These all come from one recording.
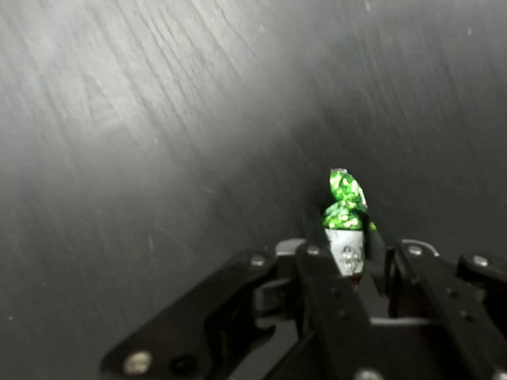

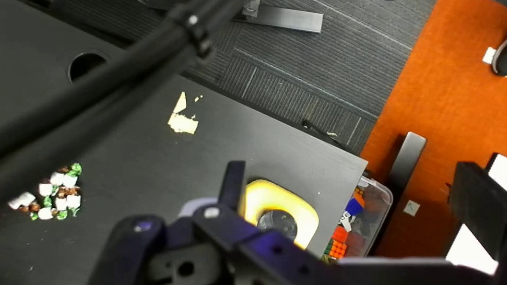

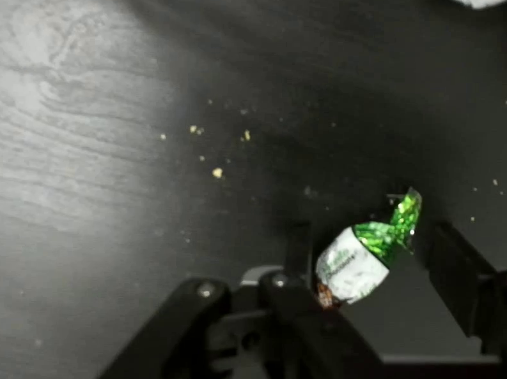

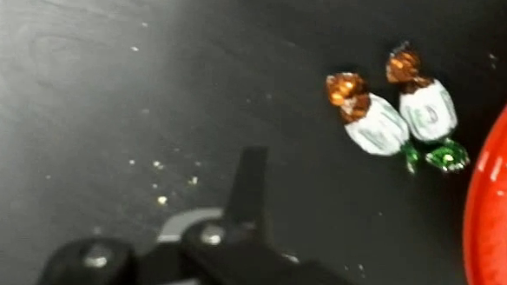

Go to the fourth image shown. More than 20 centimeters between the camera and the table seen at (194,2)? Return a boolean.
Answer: True
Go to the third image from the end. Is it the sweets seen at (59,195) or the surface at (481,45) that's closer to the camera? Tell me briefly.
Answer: The sweets seen at (59,195).
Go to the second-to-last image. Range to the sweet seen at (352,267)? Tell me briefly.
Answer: 15.6 centimeters, roughly.
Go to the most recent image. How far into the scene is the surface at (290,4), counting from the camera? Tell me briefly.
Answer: I'd estimate 25.4 centimeters.
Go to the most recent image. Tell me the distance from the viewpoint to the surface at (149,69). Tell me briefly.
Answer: About 26.3 centimeters from the camera.
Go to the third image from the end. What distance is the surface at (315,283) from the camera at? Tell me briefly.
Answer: Its depth is about 8.0 centimeters.
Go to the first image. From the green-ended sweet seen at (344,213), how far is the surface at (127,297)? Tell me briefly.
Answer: Around 11.9 centimeters.
